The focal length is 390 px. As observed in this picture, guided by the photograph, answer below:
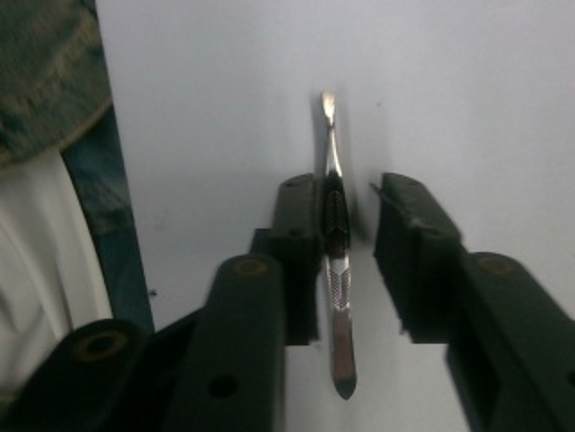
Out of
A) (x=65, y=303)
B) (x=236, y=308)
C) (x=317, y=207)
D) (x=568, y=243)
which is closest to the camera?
(x=236, y=308)

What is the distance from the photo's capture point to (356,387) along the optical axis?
12.0 cm

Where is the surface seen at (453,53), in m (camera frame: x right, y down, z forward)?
(0.044, -0.044, 0.101)

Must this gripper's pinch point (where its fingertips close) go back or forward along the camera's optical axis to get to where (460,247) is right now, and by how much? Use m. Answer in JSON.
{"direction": "back", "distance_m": 0.041}

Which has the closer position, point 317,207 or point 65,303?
point 317,207

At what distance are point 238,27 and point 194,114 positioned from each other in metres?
0.025

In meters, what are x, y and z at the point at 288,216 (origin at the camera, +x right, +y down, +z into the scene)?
(0.000, 0.000, 0.081)

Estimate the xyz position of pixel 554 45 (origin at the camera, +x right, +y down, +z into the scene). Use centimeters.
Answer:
(7.2, -4.6, 9.9)

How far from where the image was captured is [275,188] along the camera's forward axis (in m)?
0.109

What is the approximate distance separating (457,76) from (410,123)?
17 mm

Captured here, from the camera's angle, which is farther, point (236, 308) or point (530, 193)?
point (530, 193)

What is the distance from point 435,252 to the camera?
0.070m

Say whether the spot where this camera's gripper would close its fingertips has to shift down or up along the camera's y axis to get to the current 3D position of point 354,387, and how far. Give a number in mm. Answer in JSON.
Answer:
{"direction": "down", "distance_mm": 44}

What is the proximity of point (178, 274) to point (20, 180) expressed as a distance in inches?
6.27

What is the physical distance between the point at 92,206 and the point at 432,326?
0.218 metres

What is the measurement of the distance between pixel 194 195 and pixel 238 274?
4.6 centimetres

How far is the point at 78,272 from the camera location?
238 millimetres

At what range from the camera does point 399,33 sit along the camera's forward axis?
100 mm

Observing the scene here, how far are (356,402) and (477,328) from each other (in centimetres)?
7.3

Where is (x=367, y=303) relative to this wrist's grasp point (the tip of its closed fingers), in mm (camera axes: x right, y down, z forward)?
(6, 19, 4)

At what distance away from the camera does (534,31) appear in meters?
0.099

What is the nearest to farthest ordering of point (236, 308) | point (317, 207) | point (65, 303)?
point (236, 308) → point (317, 207) → point (65, 303)

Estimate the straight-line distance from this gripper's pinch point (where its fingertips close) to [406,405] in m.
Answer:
0.058

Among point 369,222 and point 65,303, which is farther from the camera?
point 65,303

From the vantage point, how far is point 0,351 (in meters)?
0.225

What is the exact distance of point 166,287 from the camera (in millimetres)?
116

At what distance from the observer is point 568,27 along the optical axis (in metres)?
0.098
